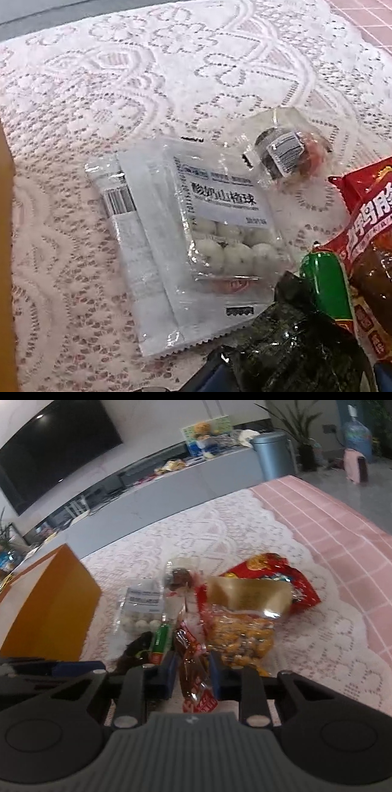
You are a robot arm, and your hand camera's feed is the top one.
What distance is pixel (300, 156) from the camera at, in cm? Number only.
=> 24.2
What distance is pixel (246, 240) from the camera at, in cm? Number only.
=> 22.4
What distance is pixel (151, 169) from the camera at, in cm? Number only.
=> 26.8
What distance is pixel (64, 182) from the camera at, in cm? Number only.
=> 28.5
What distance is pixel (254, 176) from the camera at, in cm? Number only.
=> 25.5
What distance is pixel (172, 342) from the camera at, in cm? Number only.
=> 19.8
